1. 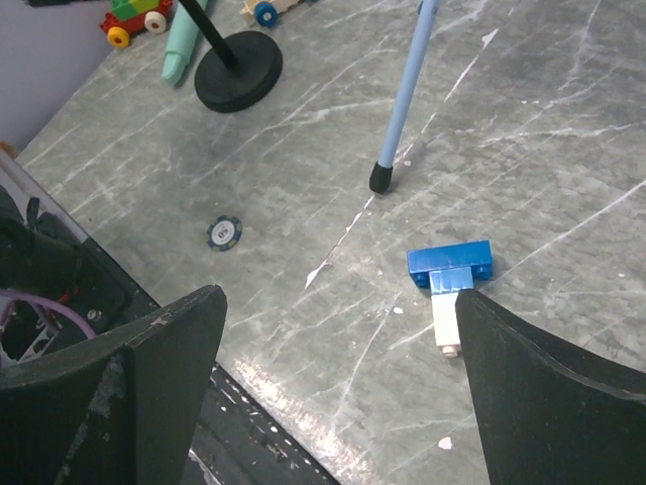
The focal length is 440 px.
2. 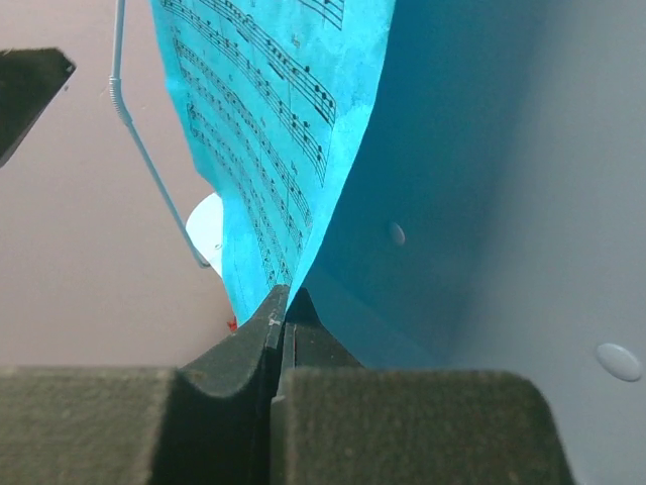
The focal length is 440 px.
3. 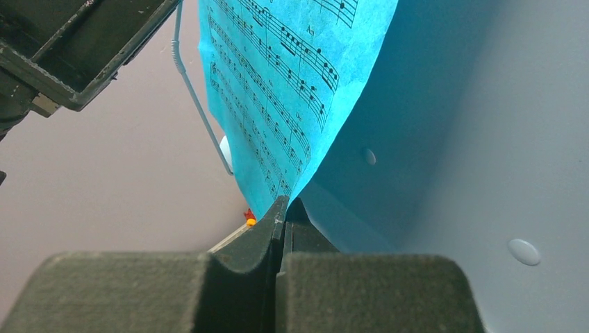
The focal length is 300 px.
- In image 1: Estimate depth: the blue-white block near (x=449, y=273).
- about 32.9cm
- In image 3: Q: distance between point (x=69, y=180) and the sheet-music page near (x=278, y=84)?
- about 57.0cm
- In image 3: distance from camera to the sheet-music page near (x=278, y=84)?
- about 13.4cm
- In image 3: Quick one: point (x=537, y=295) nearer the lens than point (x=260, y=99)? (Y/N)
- Y
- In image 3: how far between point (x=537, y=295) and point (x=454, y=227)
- about 2.9cm
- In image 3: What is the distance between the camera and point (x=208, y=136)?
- about 64.9cm
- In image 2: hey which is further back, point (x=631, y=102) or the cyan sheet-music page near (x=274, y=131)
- the cyan sheet-music page near (x=274, y=131)
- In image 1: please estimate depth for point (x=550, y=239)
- about 34.1cm
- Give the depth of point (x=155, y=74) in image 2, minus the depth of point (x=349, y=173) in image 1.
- 11.3cm
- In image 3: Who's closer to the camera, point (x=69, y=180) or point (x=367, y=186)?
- point (x=367, y=186)
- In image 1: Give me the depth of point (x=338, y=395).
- about 35.7cm
